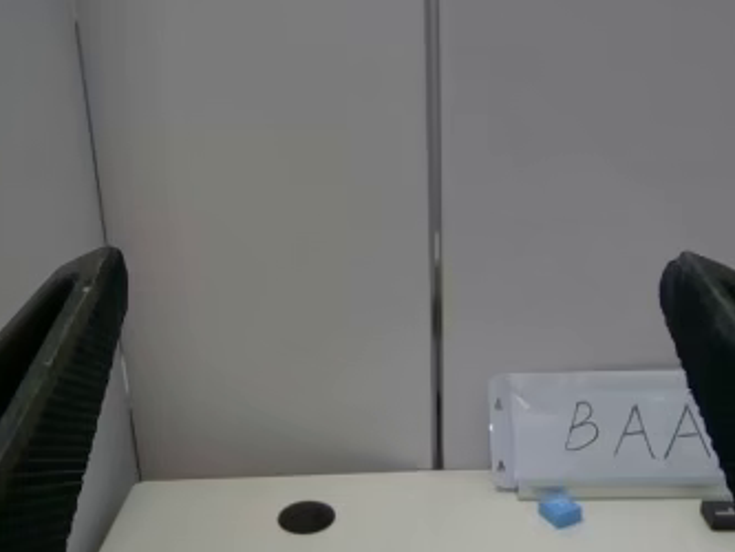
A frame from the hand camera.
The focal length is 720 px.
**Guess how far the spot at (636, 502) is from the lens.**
0.731 m.

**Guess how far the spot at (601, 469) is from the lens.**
0.749 m.

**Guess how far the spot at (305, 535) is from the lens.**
0.696 m.

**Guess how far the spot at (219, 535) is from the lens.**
0.698 m.

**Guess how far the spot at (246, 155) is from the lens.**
0.726 m.

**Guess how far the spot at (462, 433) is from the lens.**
0.800 m.

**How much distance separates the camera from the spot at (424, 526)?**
0.702 m.

